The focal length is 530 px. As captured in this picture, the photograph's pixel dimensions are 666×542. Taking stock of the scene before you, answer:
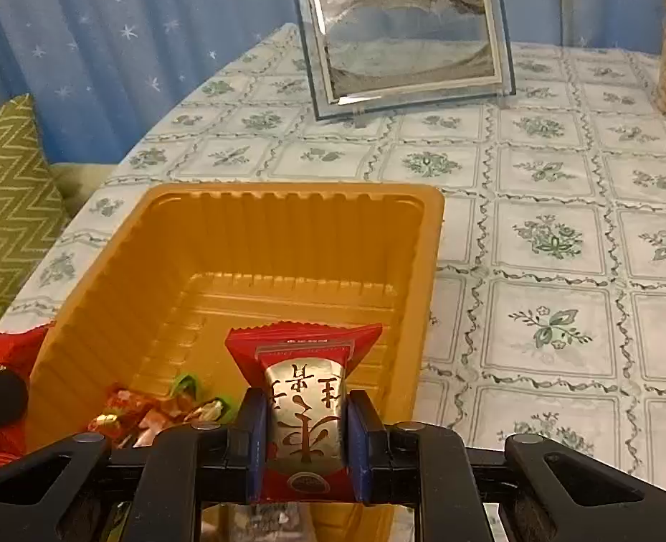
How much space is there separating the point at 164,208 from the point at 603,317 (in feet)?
1.032

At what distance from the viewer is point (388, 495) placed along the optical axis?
0.092 m

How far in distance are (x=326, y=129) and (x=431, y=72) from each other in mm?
127

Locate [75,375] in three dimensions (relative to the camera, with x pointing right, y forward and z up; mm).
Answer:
(-153, 290, -62)

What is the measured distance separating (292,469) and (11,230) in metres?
0.919

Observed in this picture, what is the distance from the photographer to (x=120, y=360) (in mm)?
325

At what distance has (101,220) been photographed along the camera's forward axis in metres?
0.484

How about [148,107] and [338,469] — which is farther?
[148,107]

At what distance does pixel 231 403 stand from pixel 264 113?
39.3cm

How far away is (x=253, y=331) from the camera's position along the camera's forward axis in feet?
0.504

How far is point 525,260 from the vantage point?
36.5cm

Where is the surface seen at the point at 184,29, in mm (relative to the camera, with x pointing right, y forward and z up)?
(-263, 871, 435)

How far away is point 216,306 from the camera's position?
0.377 metres

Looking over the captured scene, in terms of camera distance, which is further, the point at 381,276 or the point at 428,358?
the point at 381,276

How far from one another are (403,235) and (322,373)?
217mm

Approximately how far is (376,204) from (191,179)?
0.236 m

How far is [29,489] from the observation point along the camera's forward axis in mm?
72

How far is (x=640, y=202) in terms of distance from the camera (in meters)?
0.390

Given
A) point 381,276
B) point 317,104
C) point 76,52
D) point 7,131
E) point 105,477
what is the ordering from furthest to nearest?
point 76,52, point 7,131, point 317,104, point 381,276, point 105,477

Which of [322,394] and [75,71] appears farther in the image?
[75,71]

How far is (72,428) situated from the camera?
0.918ft

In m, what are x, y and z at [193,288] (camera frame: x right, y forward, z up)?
(-0.104, 0.391, -0.013)

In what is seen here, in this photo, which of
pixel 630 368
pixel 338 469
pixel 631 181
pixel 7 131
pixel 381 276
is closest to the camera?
pixel 338 469
